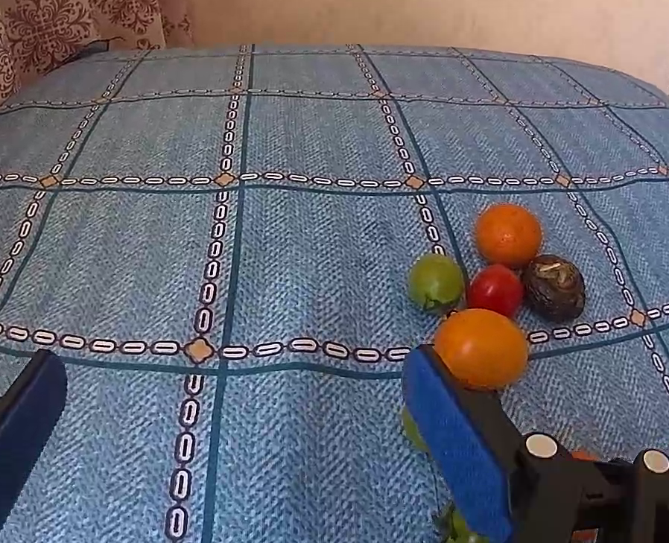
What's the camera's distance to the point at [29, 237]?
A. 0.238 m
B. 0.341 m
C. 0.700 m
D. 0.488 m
A
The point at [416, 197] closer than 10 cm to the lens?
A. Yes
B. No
B
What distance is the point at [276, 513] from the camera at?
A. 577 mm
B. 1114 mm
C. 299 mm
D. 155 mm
D
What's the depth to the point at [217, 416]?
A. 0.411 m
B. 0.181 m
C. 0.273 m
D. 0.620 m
B
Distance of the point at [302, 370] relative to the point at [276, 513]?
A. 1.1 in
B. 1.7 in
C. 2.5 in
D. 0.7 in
C
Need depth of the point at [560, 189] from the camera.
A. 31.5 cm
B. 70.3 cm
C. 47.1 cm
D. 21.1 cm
A
